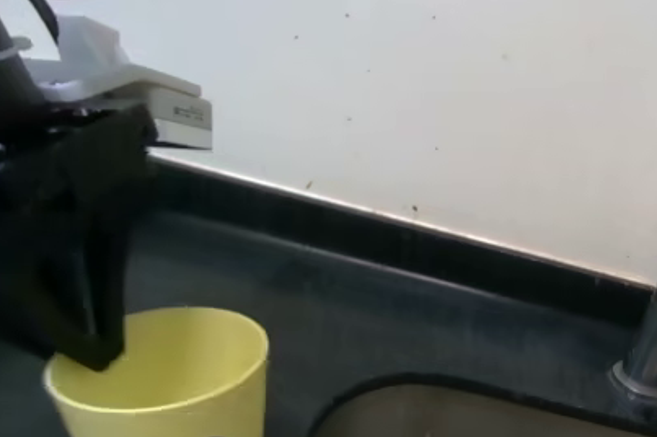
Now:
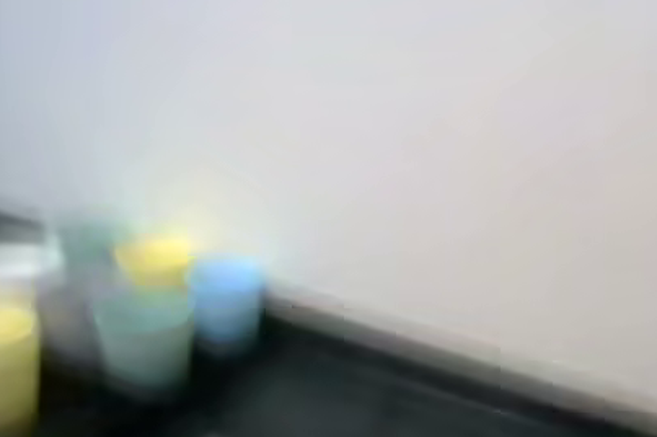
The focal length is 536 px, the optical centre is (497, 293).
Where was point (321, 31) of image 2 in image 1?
out of view
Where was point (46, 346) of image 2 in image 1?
out of view
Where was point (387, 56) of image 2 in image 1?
out of view
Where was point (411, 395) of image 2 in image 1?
[321, 266]
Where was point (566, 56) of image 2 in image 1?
out of view
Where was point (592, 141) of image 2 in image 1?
out of view
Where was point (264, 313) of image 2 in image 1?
hidden
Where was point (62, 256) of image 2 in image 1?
out of view
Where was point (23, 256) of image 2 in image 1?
out of view
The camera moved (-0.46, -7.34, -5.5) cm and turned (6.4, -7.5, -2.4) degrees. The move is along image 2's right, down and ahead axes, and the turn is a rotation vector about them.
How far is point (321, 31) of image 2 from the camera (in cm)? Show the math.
Same point in image 1: out of view, so can't triangulate
Depth by eye ≈ 48.7 cm
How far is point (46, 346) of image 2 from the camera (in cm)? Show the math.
Same point in image 1: out of view, so can't triangulate
Depth by eye ≈ 44.7 cm
